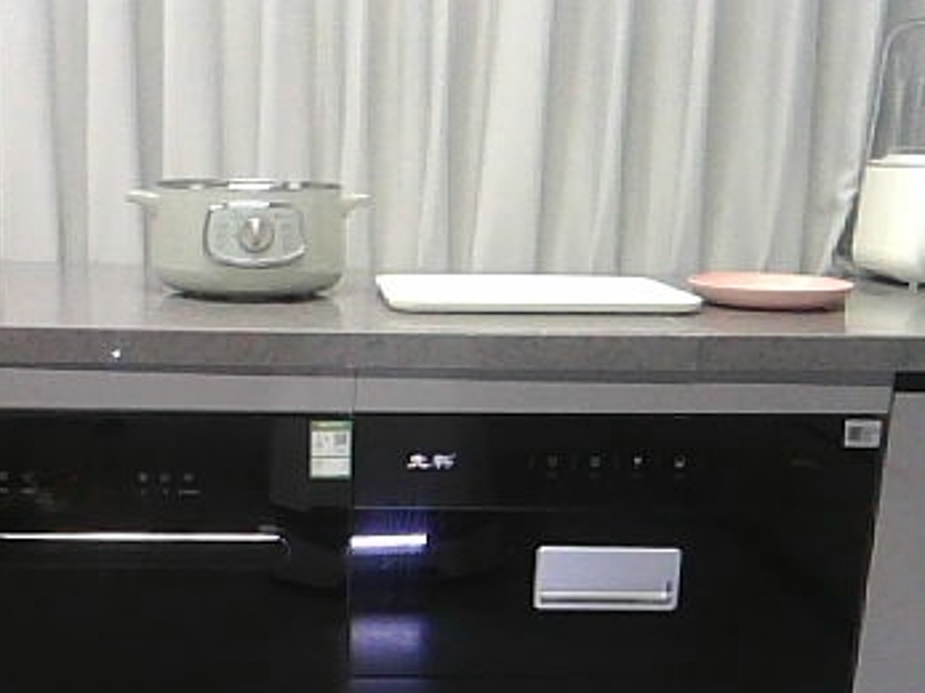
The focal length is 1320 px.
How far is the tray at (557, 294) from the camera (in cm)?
159.4
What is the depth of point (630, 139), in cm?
198.4
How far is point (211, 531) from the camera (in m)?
1.47
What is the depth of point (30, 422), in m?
1.42
